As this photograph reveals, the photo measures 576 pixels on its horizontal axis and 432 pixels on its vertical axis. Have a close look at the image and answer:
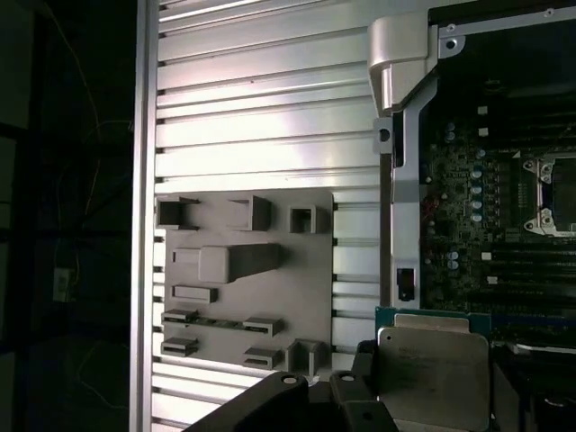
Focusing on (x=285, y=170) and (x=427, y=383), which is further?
(x=285, y=170)

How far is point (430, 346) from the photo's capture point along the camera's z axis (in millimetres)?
153

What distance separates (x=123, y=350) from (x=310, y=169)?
136.5 centimetres

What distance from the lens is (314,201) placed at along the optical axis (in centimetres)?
35.8

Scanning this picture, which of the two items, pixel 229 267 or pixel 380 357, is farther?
pixel 229 267

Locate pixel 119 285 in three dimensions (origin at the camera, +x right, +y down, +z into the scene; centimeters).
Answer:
(-66.8, 25.1, 141.8)

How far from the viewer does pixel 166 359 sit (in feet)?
1.34

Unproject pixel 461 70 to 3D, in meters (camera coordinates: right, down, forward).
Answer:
(0.119, -0.103, 0.240)

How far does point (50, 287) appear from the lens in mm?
1520

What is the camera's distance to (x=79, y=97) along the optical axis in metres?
1.51

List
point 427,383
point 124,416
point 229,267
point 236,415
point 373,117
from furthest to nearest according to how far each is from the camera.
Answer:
point 124,416, point 373,117, point 229,267, point 427,383, point 236,415

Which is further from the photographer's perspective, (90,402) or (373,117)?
(90,402)

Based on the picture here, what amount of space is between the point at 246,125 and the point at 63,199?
144.5 centimetres

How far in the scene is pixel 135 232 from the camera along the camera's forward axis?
0.43m

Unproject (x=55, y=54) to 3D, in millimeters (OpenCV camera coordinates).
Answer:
(-1029, -751, 1571)

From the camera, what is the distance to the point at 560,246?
283 mm

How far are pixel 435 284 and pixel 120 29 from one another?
1.67 meters

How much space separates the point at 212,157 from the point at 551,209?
1.070 feet

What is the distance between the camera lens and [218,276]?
10.05 inches

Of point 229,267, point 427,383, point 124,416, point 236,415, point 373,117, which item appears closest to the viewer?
point 236,415

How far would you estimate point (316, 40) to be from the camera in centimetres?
37.1

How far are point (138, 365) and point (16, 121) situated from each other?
1555mm

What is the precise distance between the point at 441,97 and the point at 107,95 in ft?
4.99
